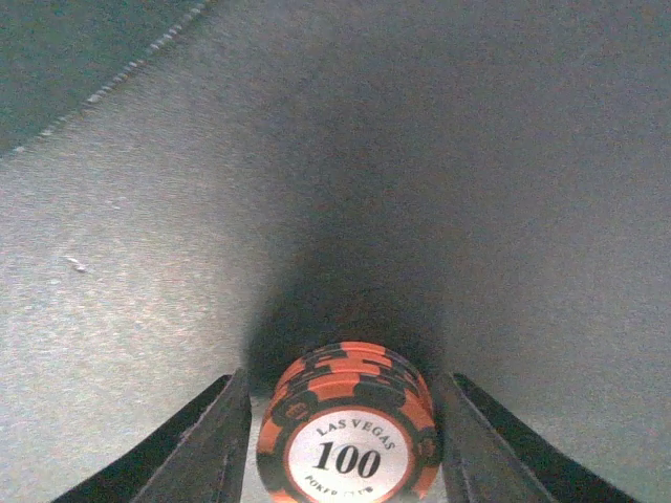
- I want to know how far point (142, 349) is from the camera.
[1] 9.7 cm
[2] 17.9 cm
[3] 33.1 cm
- 1
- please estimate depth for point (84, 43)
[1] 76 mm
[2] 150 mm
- 1
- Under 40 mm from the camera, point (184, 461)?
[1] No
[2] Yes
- 1
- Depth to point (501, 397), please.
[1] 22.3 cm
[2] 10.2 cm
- 2
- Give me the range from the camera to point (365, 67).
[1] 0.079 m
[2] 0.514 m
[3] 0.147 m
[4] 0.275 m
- 1
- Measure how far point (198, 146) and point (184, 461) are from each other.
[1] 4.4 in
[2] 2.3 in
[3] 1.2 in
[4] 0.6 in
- 2
